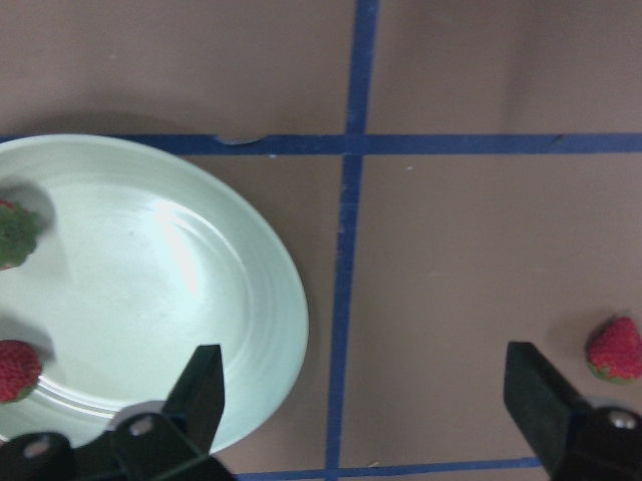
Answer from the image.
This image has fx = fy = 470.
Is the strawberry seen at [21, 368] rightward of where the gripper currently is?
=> no
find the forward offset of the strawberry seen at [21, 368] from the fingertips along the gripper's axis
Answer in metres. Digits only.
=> 0.066
